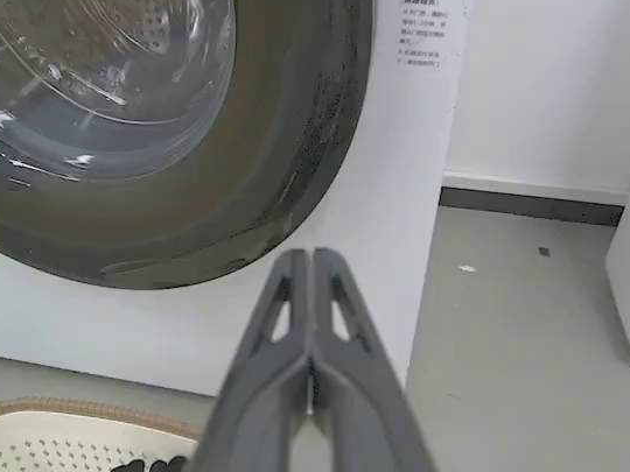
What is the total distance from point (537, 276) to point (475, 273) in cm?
9.5

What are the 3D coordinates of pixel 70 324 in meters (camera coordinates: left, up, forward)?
(0.278, -0.101, 0.645)

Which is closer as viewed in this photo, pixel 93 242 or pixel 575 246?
pixel 93 242

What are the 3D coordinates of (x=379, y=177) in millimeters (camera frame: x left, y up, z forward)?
(-51, 46, 453)

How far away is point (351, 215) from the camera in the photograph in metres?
0.480

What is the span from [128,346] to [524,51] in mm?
690

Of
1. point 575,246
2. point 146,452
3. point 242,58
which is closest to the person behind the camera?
point 242,58

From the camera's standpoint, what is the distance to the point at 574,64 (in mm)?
852

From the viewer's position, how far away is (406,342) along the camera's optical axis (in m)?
0.559

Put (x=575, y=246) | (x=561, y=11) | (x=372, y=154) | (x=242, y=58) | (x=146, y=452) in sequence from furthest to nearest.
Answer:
(x=575, y=246)
(x=561, y=11)
(x=146, y=452)
(x=372, y=154)
(x=242, y=58)

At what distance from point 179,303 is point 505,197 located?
2.126ft

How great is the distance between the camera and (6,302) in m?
0.645

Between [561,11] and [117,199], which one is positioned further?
[561,11]

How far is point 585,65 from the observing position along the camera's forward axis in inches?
33.52

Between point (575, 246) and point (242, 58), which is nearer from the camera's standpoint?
point (242, 58)

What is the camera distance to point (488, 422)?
0.697 meters

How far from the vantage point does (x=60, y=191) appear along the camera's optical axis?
0.491 meters

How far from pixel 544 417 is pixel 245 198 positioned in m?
0.495

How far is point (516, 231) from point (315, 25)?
0.753 metres

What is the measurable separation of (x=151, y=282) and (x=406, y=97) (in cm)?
27.1

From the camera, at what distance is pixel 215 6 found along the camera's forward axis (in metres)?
0.422

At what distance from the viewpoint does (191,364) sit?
2.114ft

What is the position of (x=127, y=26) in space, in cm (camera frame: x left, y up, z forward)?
(15.2, 17.1, 46.2)
